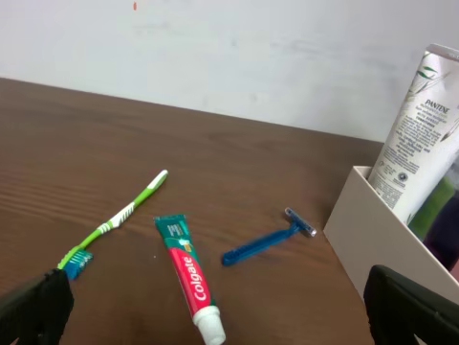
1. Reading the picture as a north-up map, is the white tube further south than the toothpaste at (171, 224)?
no
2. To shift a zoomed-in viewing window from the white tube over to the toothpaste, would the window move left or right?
left
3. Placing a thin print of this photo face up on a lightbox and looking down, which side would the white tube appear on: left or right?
right
